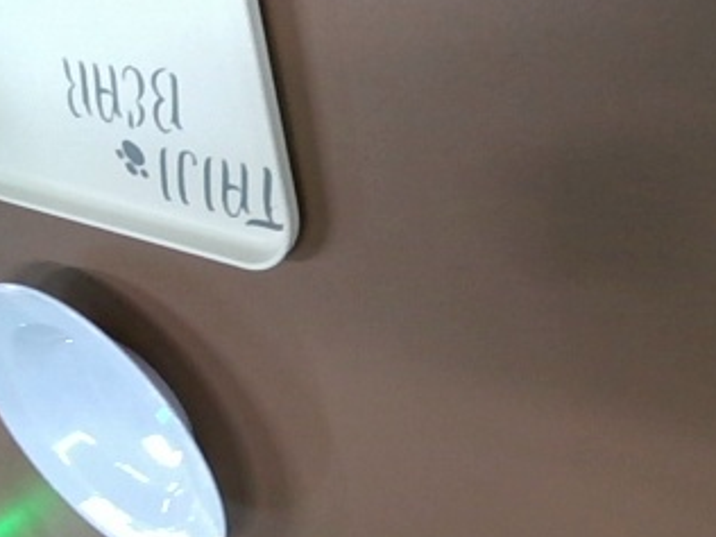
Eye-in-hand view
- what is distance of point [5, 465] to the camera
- 30.9 in
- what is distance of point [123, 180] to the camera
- 17.6 in
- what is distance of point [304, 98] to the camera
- 13.8 in
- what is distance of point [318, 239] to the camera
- 15.2 in
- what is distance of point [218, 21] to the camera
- 13.9 in
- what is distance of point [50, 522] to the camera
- 31.3 in
